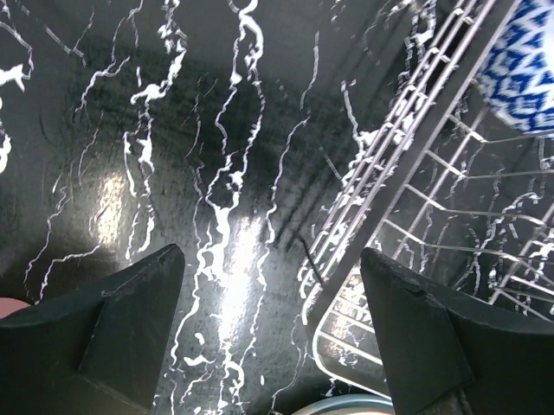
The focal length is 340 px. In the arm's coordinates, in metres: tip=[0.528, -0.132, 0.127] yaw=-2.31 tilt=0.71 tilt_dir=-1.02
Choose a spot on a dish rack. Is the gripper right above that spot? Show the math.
Dish rack: at (429, 198)
Spot straight below the gripper: (241, 209)
Offset right in the picture ≈ 0.162 m
Offset up in the picture ≈ 0.005 m
Picture right, in the arm's axes = (cos(yaw), sin(yaw)) = (cos(-2.31), sin(-2.31)) = (-0.674, -0.739)
Picture up, in the arm's axes = (-sin(yaw), cos(yaw)) = (0.739, -0.674)
Move = offset right · picture right + offset up · picture up = 0.162 · (-0.674, -0.739) + 0.005 · (0.739, -0.674) = (-0.105, -0.123) m
Goal = tip + move = (0.528, -0.132) + (-0.105, -0.123) = (0.423, -0.255) m
Distance to move = √((-0.105)² + (-0.123)²) = 0.162 m
Lined up (within 0.02 m)? 0.162 ≥ 0.02, so no
